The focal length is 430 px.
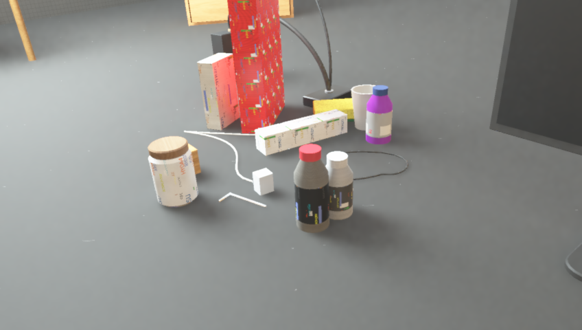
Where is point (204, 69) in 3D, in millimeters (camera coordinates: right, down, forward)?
(-188, -207, 944)

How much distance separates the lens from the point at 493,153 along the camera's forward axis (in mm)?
824

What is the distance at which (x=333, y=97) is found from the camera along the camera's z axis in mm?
1089

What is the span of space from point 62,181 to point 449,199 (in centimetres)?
69.7

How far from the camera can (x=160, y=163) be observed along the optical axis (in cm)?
67.1

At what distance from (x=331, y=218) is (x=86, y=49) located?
5.693 feet

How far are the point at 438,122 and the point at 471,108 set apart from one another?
0.124m

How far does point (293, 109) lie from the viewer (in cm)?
110.0

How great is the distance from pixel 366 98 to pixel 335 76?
1.489 ft

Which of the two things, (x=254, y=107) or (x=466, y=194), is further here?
(x=254, y=107)

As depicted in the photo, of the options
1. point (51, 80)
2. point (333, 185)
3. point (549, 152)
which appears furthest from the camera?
point (51, 80)

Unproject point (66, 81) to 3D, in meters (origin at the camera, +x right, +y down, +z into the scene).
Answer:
(-0.762, -0.283, 1.469)

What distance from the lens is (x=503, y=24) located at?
6.399 feet

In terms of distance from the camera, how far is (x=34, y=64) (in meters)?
1.722

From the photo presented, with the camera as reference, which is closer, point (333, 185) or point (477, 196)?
point (333, 185)

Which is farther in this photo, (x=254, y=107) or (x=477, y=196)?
(x=254, y=107)

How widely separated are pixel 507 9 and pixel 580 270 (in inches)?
85.36

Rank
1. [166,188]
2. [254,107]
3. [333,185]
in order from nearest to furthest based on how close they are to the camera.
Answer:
[333,185] → [166,188] → [254,107]

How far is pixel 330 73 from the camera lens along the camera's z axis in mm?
1112

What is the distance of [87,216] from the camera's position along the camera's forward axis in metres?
0.701

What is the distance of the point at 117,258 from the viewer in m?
0.601

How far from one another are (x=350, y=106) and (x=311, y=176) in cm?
45.3

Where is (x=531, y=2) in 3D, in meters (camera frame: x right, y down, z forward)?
(0.296, -0.200, 0.534)
